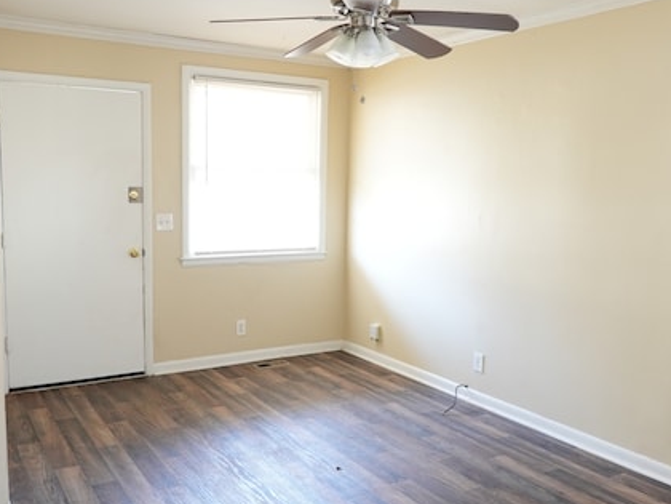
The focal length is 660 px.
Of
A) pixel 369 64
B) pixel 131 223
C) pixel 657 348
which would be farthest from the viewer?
pixel 131 223

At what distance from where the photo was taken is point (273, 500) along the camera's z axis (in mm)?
3093

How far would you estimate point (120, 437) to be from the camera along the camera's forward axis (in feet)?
12.4

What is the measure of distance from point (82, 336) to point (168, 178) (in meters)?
1.29

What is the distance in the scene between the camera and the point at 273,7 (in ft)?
12.4

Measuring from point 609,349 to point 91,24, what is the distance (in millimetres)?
3800

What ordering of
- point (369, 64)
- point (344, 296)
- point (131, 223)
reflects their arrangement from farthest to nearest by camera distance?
point (344, 296) → point (131, 223) → point (369, 64)

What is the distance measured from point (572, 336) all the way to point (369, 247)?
6.78 feet

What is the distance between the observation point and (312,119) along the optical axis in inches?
216

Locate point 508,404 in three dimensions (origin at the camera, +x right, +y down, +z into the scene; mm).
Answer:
(1115, 977, 4217)

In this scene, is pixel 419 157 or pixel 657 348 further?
pixel 419 157

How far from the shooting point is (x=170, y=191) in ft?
16.0

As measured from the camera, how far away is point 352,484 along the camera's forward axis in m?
3.27

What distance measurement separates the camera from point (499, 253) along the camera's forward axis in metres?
4.24

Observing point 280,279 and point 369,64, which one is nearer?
point 369,64

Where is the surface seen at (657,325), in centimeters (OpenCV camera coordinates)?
(164, 37, 334)

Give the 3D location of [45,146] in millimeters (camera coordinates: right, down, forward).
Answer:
(-1932, -702, 4423)

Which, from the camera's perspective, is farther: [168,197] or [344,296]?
[344,296]

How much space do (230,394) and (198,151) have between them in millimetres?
1824

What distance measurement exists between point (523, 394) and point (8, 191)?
11.7 ft

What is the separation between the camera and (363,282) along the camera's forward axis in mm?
5577

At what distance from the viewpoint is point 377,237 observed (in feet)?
17.6

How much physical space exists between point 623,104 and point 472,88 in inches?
44.9
